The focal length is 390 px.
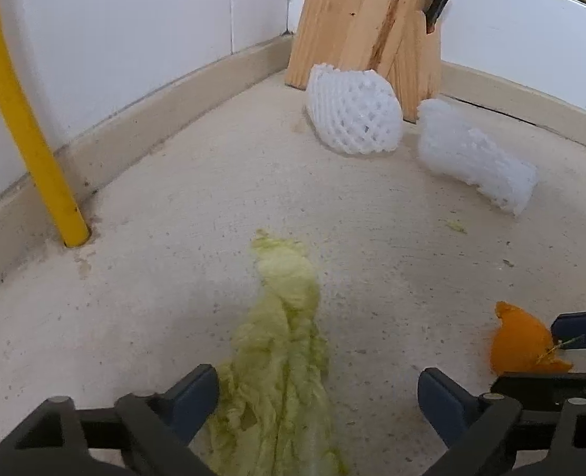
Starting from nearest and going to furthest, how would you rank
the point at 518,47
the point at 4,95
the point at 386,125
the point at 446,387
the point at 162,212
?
the point at 446,387, the point at 4,95, the point at 162,212, the point at 386,125, the point at 518,47

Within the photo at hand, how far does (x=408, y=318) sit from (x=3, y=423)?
0.687 ft

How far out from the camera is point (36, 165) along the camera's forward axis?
193mm

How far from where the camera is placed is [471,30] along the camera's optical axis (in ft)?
1.238

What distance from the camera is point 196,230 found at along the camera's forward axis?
0.234 metres

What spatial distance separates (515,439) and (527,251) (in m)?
0.190

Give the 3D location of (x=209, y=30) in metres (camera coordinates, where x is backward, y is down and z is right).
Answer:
(-0.345, -0.207, -0.084)

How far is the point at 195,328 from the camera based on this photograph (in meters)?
0.181

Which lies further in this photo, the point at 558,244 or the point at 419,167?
the point at 419,167

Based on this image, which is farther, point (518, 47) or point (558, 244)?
point (518, 47)

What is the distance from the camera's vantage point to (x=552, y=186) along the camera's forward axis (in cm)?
29.1

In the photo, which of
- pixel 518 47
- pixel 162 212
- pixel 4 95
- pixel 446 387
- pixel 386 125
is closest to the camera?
pixel 446 387

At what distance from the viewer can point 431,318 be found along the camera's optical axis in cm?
18.6

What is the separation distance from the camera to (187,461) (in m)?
0.064

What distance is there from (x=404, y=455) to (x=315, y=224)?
14.4 centimetres

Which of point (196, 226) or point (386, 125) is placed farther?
point (386, 125)

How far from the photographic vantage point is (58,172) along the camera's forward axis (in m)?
0.204

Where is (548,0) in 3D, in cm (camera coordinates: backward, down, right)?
(-30.9, -27.7, 27.3)

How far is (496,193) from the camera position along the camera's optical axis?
25.2 centimetres

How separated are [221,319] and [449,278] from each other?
0.126 m

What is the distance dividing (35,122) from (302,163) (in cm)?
19.0

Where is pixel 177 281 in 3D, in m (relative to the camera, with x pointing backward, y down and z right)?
(-0.203, 0.022, -0.062)

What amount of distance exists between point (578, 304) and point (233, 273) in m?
0.207
